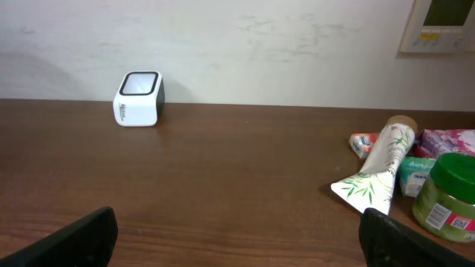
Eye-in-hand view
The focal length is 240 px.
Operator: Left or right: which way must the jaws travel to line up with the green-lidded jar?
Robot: Right
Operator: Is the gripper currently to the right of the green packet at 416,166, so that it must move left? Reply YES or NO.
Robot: NO
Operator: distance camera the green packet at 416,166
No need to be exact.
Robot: 36 cm
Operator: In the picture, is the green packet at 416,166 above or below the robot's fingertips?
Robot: Above
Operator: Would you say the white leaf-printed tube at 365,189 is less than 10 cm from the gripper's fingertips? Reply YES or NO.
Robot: NO
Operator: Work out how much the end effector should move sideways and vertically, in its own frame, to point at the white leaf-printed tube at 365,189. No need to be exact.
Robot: Right: 17 cm, down: 13 cm
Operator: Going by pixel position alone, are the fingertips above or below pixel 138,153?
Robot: Below
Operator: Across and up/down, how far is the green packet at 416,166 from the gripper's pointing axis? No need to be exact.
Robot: Right: 27 cm, down: 12 cm
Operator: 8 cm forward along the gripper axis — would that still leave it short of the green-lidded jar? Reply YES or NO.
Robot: YES
